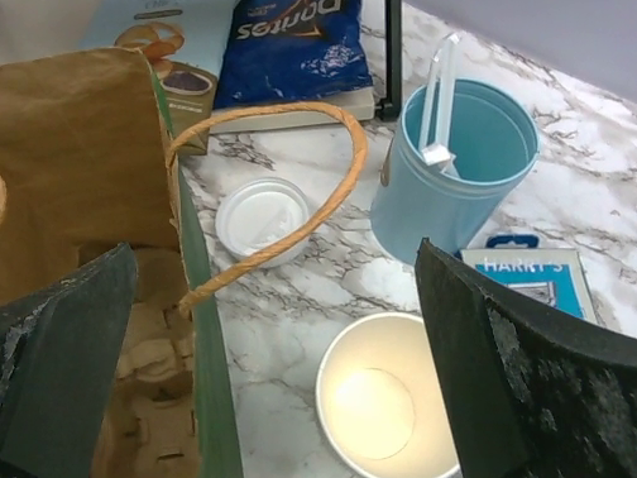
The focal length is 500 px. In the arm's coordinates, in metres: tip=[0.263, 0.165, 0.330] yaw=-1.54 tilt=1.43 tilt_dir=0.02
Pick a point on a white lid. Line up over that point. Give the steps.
White lid: pixel (267, 209)
Where the gripper would land: (278, 415)
Offset right in the image ≈ -0.012 m
Offset up in the image ≈ 0.186 m
Image right, in the arm's axes = (cos(yaw), sin(yaw)) = (cos(-1.54), sin(-1.54)) = (0.031, -1.000)
Image up, in the arm's axes = (-sin(yaw), cos(yaw)) = (1.000, 0.031)
Move = offset right · image right + offset up · image up = -0.012 · (0.031, -1.000) + 0.186 · (1.000, 0.031) = (0.186, 0.018) m
Goal = tip + move = (0.263, 0.165) + (0.186, 0.018) = (0.449, 0.183) m
Length of the move = √(0.186² + 0.018²) = 0.187 m
Lined up to begin with (within 0.02 m)? 0.187 ≥ 0.02, so no
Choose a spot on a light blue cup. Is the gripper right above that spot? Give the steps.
Light blue cup: pixel (421, 202)
Where the gripper would land: (278, 415)
Offset right in the image ≈ 0.115 m
Offset up in the image ≈ 0.142 m
Image right, in the arm's axes = (cos(yaw), sin(yaw)) = (cos(-1.54), sin(-1.54)) = (0.031, -1.000)
Image up, in the arm's axes = (-sin(yaw), cos(yaw)) = (1.000, 0.031)
Move = offset right · image right + offset up · image up = 0.115 · (0.031, -1.000) + 0.142 · (1.000, 0.031) = (0.146, -0.111) m
Goal = tip + move = (0.263, 0.165) + (0.146, -0.111) = (0.409, 0.054) m
Length of the move = √(0.146² + (-0.111)²) = 0.183 m
Lined up (within 0.02 m)? 0.183 ≥ 0.02, so no
